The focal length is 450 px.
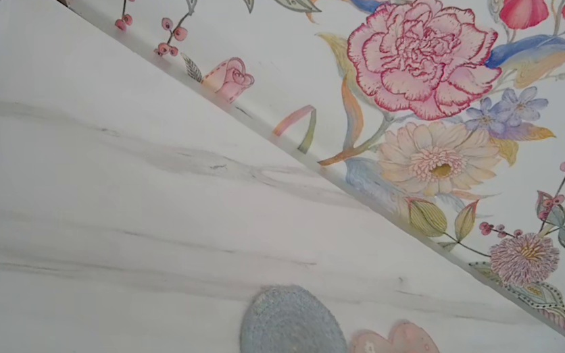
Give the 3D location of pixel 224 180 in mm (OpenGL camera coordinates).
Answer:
(-61, -4, -462)

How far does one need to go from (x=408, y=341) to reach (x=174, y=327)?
0.248 metres

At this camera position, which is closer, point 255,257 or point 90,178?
point 90,178

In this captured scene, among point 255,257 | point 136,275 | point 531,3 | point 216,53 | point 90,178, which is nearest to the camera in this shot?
point 136,275

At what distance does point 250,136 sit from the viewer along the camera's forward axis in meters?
0.529

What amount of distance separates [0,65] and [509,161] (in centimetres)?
55.6

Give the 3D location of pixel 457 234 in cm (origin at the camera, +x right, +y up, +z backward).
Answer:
(23.1, -7.3, -63.8)

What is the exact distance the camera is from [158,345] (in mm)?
326

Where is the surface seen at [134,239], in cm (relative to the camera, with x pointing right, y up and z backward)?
(-12.3, -4.8, -36.4)

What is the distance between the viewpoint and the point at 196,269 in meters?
0.381

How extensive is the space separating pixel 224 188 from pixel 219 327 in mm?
137

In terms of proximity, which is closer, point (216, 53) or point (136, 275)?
point (136, 275)

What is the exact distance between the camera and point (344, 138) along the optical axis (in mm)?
581

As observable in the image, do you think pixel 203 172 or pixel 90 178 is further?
pixel 203 172

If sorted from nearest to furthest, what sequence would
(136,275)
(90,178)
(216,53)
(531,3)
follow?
(136,275), (90,178), (531,3), (216,53)

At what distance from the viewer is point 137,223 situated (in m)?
0.375

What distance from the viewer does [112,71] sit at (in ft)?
1.514

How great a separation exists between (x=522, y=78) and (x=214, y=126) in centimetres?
33.4

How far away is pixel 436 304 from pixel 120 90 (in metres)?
0.409

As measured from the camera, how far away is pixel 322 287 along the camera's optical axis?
0.450 m

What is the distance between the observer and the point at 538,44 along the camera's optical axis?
0.487m

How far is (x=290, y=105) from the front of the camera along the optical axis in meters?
0.565

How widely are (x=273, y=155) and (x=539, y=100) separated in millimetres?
295
